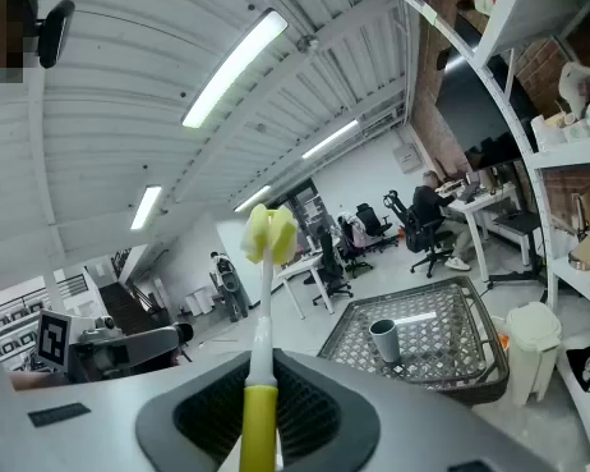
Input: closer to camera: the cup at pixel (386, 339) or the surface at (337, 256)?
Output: The cup at pixel (386, 339)
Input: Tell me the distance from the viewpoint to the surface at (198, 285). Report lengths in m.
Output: About 4.66 m
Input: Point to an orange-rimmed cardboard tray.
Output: I can't answer that: there isn't an orange-rimmed cardboard tray in the photo.
